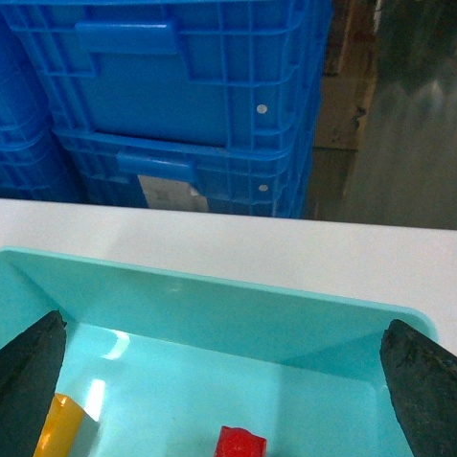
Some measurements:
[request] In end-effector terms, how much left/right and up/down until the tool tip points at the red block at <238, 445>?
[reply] 2.0 cm right, 15.4 cm down.
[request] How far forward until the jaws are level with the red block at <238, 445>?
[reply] 6.2 cm.
